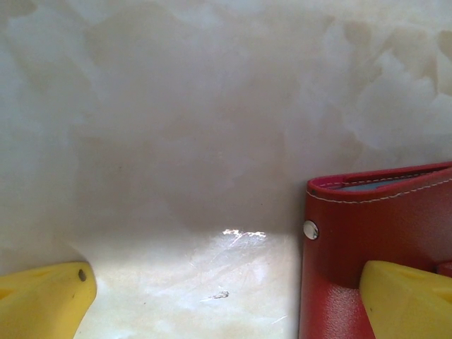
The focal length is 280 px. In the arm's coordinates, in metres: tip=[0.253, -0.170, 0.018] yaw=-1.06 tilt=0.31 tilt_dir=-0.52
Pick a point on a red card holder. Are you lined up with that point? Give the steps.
Red card holder: pixel (386, 215)
Going straight down, the gripper lands at: (217, 259)
Error right in the picture ≈ 0.051 m
Error up in the picture ≈ 0.021 m
Picture right, in the arm's axes = (cos(yaw), sin(yaw)) = (cos(-1.06), sin(-1.06)) = (0.489, -0.872)
Picture up, in the arm's axes = (-sin(yaw), cos(yaw)) = (0.872, 0.489)
Move = error right × picture right + error up × picture up = 0.051 × (0.489, -0.872) + 0.021 × (0.872, 0.489) = (0.043, -0.034) m
Goal = tip + move = (0.253, -0.170) + (0.043, -0.034) = (0.296, -0.204) m
Distance to move = √(0.043² + (-0.034)²) = 0.055 m
Lined up (within 0.02 m)? 0.055 ≥ 0.02, so no
